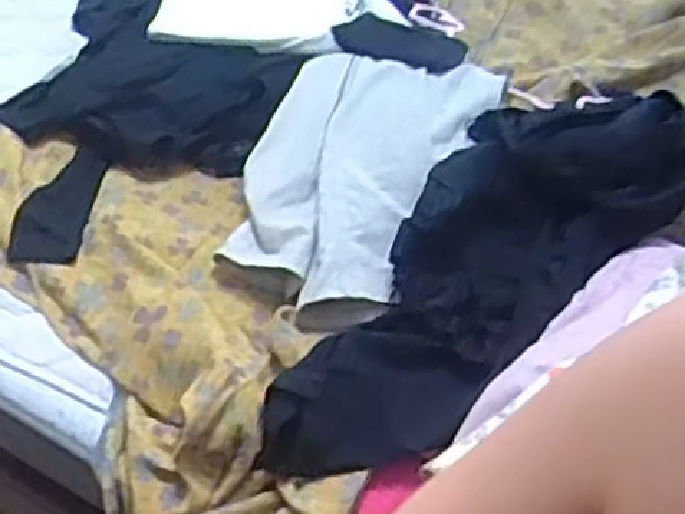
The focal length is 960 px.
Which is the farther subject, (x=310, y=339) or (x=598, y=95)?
(x=598, y=95)

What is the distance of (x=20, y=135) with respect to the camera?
133.6cm

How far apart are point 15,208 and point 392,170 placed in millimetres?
489

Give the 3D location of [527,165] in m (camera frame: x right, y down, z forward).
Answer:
(0.229, -0.113, 1.182)

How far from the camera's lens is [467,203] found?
3.753 ft

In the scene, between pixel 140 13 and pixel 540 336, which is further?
pixel 140 13

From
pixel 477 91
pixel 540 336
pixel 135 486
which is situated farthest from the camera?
pixel 477 91

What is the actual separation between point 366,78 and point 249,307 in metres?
0.405

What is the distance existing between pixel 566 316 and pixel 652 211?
197 mm

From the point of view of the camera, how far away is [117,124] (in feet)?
4.311

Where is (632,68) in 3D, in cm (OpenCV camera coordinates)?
(46.4, -30.2, 152.4)

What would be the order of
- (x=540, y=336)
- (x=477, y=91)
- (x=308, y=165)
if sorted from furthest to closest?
(x=477, y=91), (x=308, y=165), (x=540, y=336)

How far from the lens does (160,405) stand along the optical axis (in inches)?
41.42

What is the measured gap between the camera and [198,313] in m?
1.078

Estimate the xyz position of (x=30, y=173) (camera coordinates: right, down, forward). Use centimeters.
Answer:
(-41.8, -11.3, 129.3)

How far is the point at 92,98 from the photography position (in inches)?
52.59

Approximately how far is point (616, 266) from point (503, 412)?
27.2cm

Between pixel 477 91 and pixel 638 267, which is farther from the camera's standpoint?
pixel 477 91

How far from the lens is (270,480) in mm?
999

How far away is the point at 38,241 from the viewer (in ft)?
3.955

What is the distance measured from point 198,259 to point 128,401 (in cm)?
21.5

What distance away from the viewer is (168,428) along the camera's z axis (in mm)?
1032

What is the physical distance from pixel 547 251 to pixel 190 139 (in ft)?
1.672
